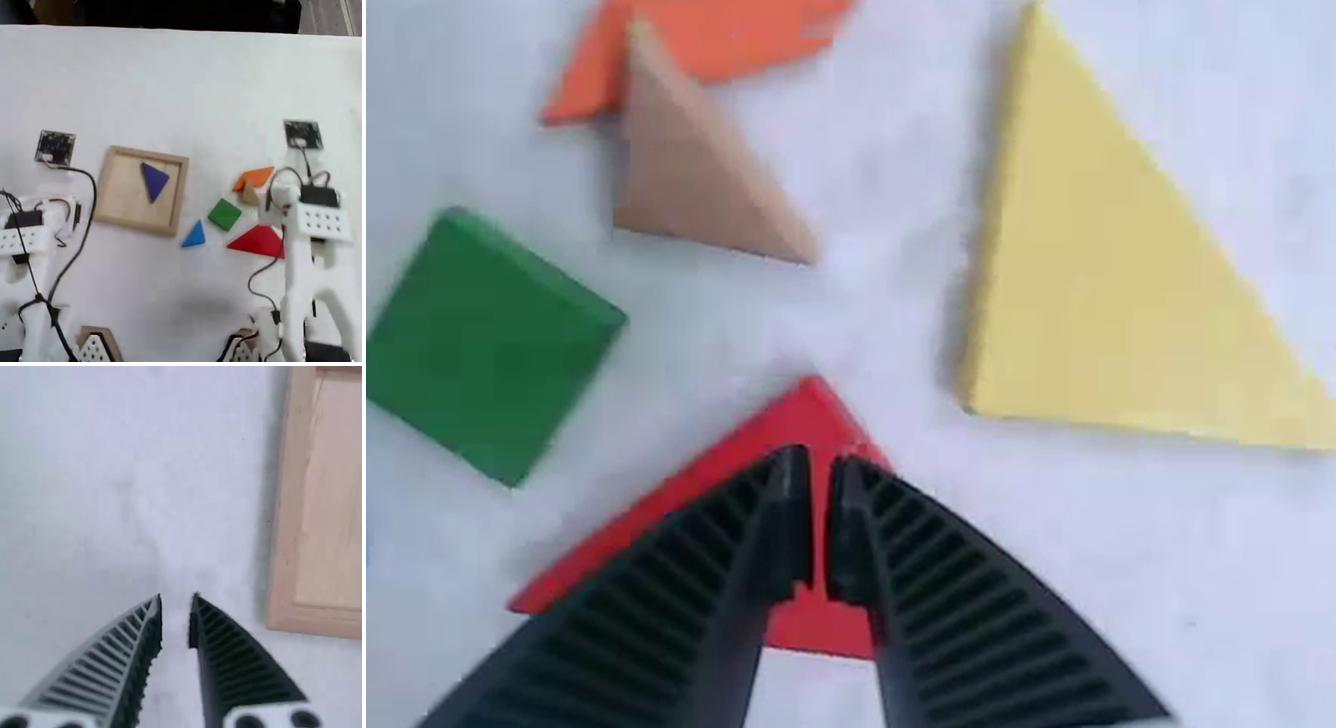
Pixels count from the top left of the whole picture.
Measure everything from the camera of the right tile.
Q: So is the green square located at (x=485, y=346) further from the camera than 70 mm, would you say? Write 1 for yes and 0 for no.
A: 1
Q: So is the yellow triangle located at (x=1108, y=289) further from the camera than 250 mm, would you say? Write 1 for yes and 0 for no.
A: 0
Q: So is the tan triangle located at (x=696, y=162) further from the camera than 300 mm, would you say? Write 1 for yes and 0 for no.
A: 0
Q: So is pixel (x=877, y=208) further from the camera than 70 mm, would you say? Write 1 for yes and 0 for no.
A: 1
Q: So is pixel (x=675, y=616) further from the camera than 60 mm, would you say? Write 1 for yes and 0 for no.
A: 1
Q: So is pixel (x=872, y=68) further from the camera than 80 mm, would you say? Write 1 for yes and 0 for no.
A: 1
